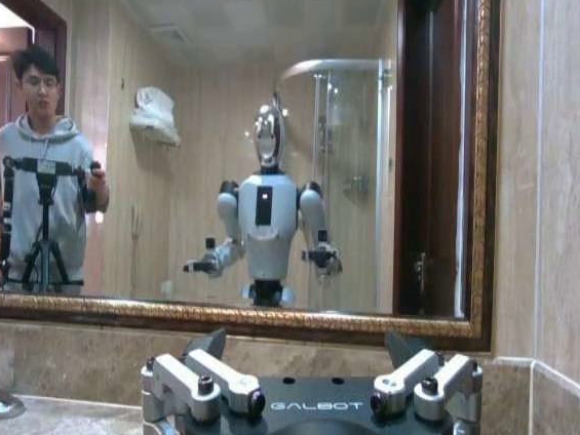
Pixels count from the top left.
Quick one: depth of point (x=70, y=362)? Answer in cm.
74.1cm.
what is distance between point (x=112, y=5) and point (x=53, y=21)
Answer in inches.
15.3in
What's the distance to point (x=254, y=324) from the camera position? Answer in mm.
It's about 700mm away.
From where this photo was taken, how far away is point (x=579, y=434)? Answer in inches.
Roughly 21.2in.
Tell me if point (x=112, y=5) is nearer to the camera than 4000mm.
yes
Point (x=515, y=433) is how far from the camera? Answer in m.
Point (x=515, y=433) sits about 0.661m away.
